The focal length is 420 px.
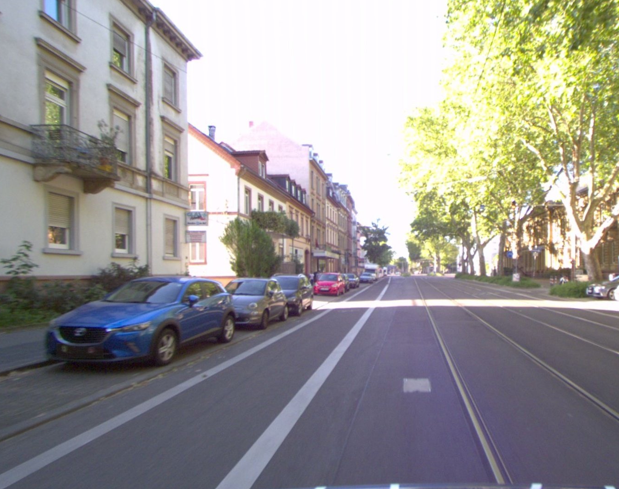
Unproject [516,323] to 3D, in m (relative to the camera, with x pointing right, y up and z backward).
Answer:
(6.25, -2.38, -11.53)

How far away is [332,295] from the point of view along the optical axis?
93.5 feet

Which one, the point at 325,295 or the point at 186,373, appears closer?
the point at 186,373

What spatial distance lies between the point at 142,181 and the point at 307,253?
30825 millimetres

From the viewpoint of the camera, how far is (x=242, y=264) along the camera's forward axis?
28110mm

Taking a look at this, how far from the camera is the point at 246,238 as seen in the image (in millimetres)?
27078

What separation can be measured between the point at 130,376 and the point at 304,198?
4122 cm

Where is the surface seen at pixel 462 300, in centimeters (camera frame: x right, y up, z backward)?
(787, -287, -2027)

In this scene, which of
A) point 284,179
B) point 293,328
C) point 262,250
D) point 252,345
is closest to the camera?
point 252,345

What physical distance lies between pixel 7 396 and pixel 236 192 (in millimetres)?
22456

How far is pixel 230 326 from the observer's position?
10421mm

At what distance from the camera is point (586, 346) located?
7818 mm

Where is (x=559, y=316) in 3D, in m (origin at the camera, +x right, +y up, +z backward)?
(8.57, -2.44, -12.86)

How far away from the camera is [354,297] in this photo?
26101mm

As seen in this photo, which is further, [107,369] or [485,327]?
[485,327]

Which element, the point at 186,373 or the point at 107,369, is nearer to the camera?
the point at 107,369

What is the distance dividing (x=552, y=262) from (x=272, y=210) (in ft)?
138

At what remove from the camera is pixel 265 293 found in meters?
13.2

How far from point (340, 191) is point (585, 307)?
190 feet

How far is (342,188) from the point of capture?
72.5 m

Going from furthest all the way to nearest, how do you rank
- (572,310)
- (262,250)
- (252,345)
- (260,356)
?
(262,250) → (572,310) → (252,345) → (260,356)

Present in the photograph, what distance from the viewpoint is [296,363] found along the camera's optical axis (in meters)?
8.04

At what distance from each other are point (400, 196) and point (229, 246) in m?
22.1
